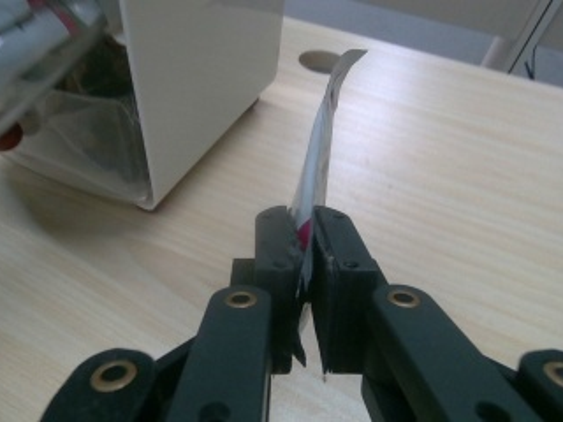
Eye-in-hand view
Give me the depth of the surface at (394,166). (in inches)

10.5 in

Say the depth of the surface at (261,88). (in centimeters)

27.0 cm

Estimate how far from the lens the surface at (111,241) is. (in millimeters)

196 mm

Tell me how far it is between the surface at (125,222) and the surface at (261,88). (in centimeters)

13.3 cm

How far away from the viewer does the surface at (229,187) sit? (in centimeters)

23.3 cm

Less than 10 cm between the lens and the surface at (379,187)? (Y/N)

N

